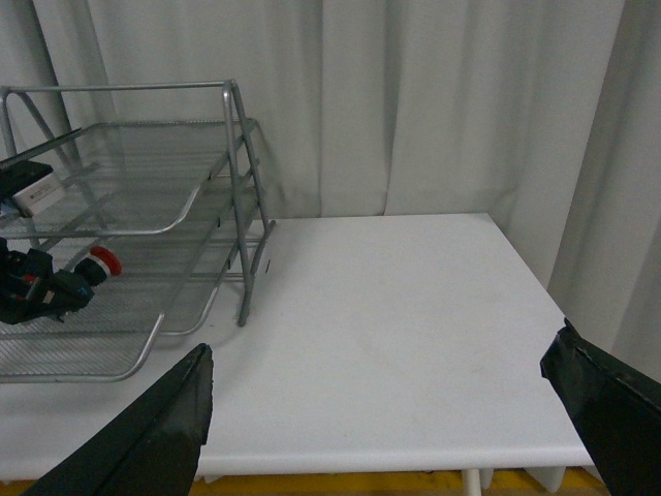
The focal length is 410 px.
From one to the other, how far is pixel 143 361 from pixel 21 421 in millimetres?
177

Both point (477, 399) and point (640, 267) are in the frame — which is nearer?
point (477, 399)

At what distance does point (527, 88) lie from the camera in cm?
62.8

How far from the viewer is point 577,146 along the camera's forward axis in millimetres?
629

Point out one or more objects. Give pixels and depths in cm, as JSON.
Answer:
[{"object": "tabletop", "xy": [392, 309], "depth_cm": 53.0}]

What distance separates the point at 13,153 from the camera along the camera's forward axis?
54.6cm

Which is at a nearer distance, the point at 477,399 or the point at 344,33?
the point at 477,399

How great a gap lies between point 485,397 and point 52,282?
0.416m

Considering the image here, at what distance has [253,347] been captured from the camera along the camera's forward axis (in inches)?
18.82

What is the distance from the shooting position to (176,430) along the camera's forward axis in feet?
0.264

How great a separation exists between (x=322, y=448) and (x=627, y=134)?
0.624 meters

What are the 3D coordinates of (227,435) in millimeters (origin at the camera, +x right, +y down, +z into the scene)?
(-96, 170, 381)

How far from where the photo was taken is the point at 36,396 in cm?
42.4

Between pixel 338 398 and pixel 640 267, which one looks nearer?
pixel 338 398

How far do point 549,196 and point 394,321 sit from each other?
37.7 centimetres

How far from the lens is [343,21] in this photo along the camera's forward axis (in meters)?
0.579

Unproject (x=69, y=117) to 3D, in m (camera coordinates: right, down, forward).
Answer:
(-0.416, -0.216, 0.648)

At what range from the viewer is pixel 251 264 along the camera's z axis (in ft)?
1.964
